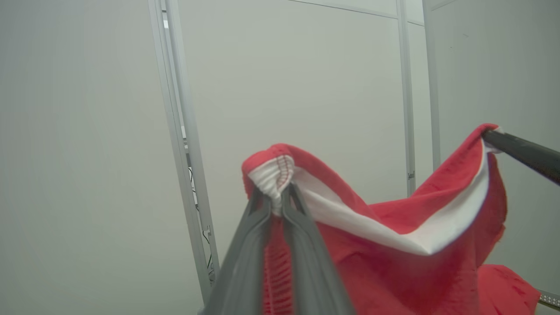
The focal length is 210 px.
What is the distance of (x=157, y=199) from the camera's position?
62.2 centimetres

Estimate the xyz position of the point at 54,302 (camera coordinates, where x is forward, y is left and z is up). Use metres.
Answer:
(0.507, 0.585, -0.355)

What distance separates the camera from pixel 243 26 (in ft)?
2.453

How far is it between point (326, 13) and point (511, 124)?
95.4 cm

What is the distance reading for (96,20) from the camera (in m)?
0.548

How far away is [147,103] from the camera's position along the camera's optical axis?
0.612m

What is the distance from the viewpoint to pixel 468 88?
104.3cm

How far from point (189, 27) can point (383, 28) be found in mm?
834

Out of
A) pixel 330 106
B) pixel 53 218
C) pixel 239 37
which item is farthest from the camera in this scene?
pixel 330 106

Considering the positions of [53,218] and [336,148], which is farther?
[336,148]

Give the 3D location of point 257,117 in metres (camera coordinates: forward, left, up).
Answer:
(0.777, 0.082, 0.181)

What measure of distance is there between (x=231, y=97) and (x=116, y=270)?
2.041 ft

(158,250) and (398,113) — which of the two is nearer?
(158,250)

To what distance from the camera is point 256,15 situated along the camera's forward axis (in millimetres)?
769

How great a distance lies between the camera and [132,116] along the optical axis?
1.951ft

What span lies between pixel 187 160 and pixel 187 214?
170 millimetres

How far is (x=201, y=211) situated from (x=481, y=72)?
1.403 metres

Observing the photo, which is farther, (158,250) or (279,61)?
(279,61)

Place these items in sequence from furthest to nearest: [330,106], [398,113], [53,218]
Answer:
[398,113] > [330,106] > [53,218]

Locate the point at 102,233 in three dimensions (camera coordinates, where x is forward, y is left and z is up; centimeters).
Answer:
(55.9, 48.3, -18.2)

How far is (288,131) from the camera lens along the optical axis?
2.743 ft

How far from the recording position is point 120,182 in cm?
58.0

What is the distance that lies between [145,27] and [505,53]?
4.703 feet
